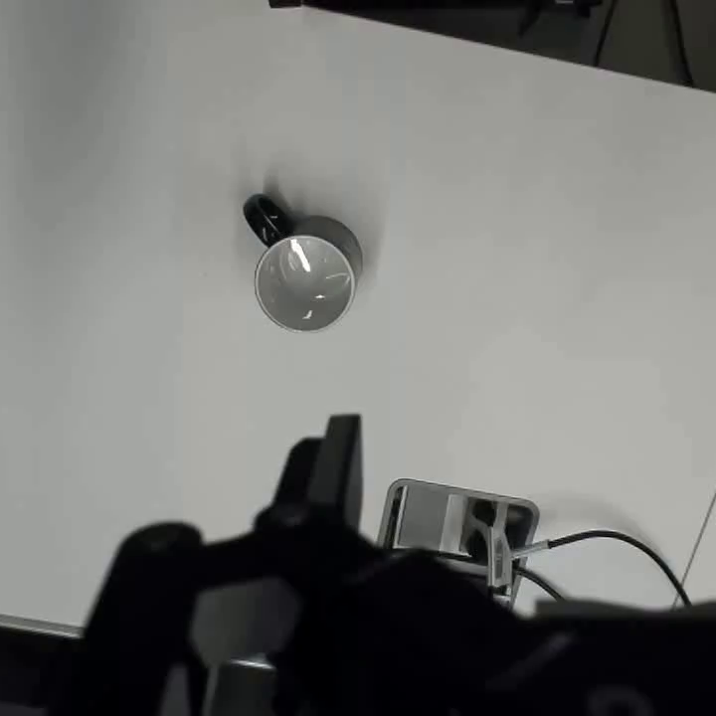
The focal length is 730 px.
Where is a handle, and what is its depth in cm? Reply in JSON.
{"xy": [268, 220], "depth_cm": 59.0}
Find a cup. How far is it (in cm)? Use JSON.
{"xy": [313, 257], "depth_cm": 61.9}
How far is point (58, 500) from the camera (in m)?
0.772
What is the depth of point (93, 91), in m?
0.633
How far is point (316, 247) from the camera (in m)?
0.631
